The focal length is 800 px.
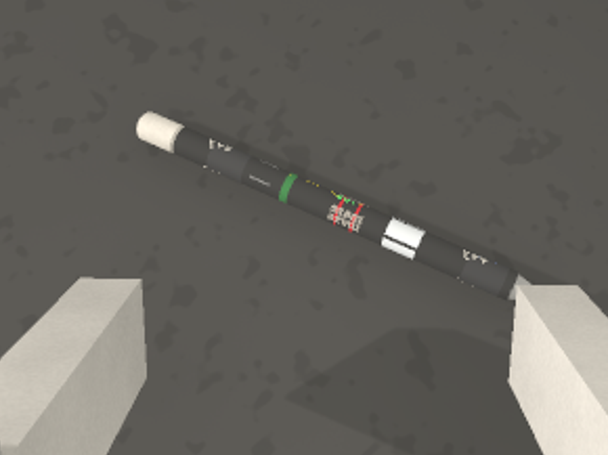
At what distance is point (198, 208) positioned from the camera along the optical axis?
0.710ft

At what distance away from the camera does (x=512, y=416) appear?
19.0 cm

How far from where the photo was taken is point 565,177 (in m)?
0.218

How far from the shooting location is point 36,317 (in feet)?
0.671

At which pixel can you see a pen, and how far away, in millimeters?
(332, 206), 207 millimeters

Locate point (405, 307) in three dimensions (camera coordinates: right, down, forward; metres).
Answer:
(0.026, 0.021, 0.203)

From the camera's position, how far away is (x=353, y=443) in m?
0.189

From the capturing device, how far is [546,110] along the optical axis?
0.227m

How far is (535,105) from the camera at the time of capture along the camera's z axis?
0.746 ft

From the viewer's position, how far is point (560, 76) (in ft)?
0.759
